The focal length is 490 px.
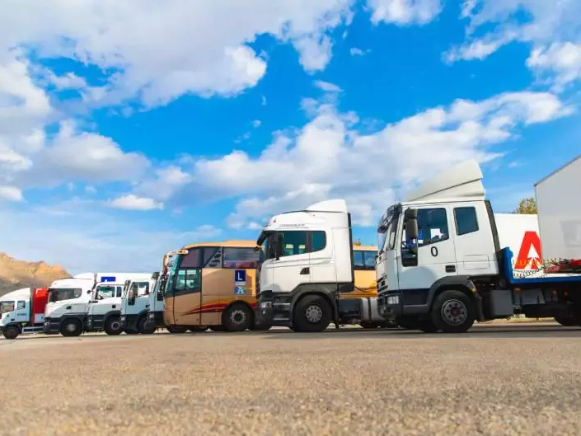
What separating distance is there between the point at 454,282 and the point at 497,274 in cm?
90

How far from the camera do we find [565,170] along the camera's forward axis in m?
10.0

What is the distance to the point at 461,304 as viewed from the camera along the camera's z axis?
9.23 m

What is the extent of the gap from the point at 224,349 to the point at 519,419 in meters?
5.09

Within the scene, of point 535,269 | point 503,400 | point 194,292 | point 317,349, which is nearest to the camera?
point 503,400

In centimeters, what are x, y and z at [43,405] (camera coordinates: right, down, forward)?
(-145, 110, 289)

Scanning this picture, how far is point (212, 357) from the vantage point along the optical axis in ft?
18.3

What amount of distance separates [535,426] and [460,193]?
8.00 meters

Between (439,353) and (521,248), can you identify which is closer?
(439,353)

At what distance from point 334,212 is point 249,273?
4.58m

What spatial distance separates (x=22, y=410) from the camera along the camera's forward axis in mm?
2749

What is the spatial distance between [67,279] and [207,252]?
10059 millimetres

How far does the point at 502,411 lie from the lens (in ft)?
7.77

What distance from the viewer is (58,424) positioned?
238 centimetres

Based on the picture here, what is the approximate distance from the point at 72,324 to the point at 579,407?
898 inches

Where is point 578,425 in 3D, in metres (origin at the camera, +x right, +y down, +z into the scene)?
(1.26, 0.91, 2.10)

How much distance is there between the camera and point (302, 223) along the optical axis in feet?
40.6

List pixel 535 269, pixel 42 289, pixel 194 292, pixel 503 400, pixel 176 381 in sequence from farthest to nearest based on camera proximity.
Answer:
pixel 42 289
pixel 194 292
pixel 535 269
pixel 176 381
pixel 503 400

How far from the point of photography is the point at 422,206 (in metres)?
9.61

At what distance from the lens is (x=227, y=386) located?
11.0 ft

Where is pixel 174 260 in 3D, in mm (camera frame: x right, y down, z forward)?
(-3951, 1434, 16628)

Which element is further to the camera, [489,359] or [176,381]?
[489,359]

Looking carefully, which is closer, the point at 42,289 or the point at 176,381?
the point at 176,381
